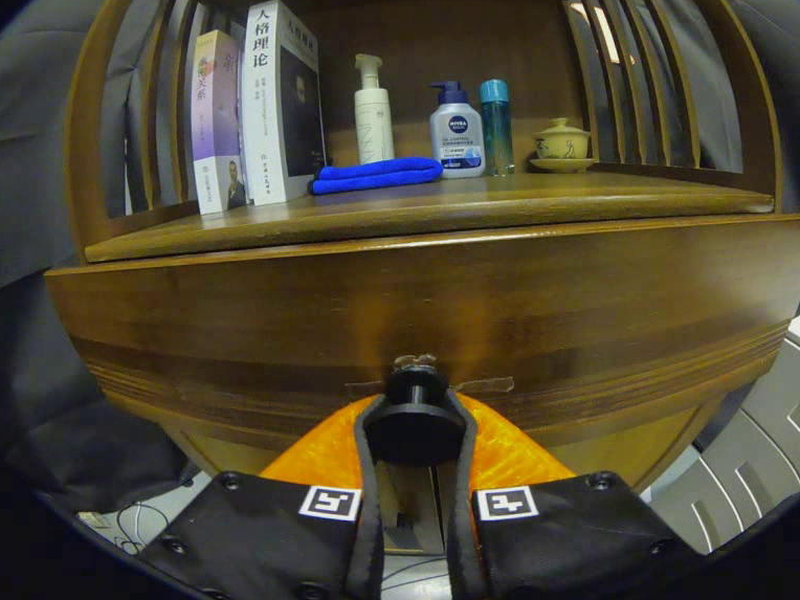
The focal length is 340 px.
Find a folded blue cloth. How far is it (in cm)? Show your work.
Position in the image: (375, 176)
Edge pixels: (313, 182), (442, 167)
Apparent size = sqrt((442 - 313)^2 + (182 - 167)^2) = 130 px
Physical size ≈ 13.4 cm
Depth = focal length * physical size / apparent size = 340 * 13.4 / 130 = 35.0 cm
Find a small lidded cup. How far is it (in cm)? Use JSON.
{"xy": [561, 143], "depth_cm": 37.8}
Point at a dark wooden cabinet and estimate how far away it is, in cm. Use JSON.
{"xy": [267, 292], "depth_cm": 13.1}
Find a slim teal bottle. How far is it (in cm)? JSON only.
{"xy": [494, 125], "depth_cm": 37.5}
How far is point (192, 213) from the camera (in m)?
0.321
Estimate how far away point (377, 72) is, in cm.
36.9
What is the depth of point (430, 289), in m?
0.129
